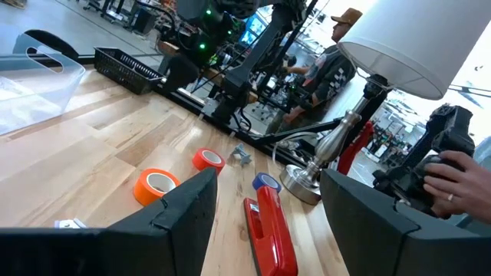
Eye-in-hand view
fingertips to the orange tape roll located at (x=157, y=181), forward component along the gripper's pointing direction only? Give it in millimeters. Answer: I'd say 225 millimetres.
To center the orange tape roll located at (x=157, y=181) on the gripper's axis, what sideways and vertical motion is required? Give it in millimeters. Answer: Shift 143 millimetres to the left and 126 millimetres down.
